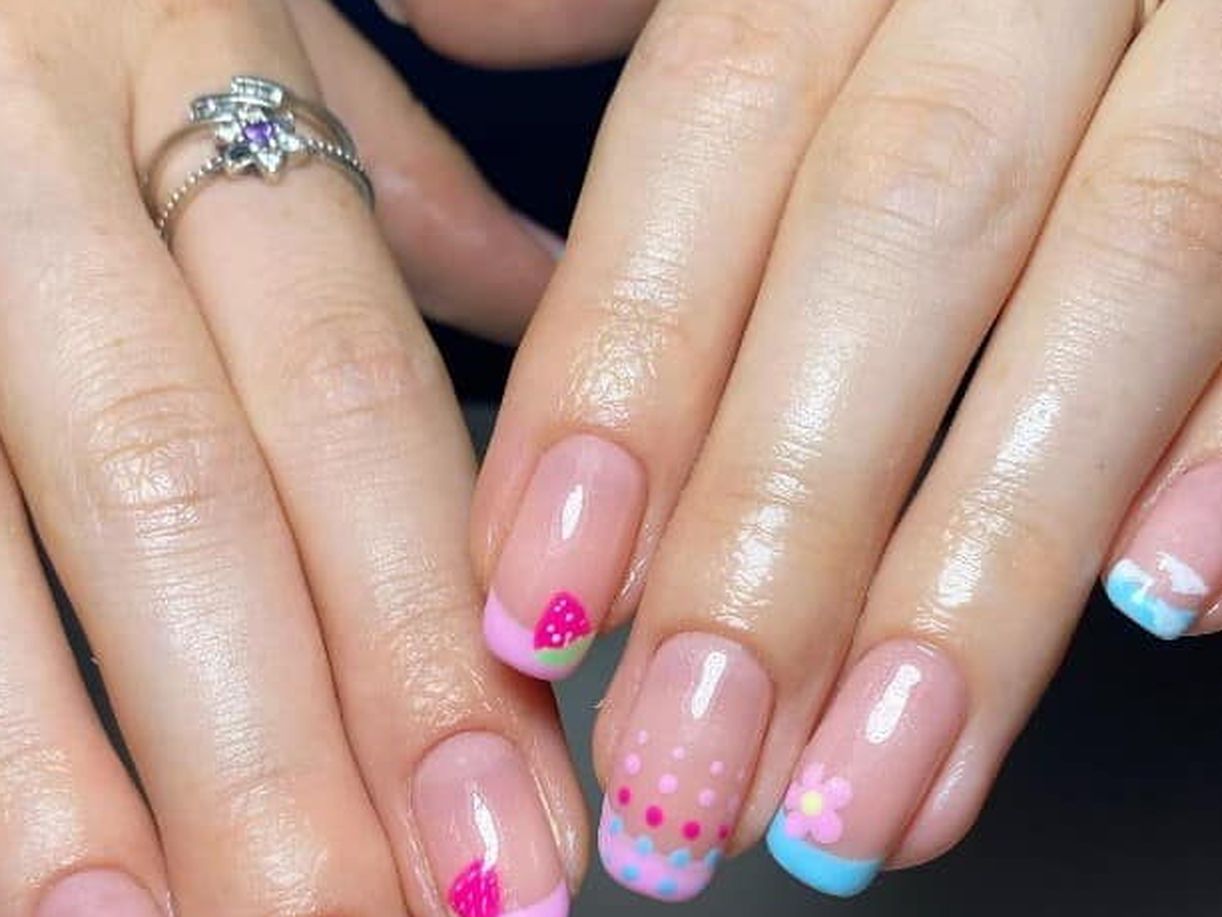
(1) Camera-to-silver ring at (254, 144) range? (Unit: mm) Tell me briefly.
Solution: It's roughly 205 millimeters from the lens.
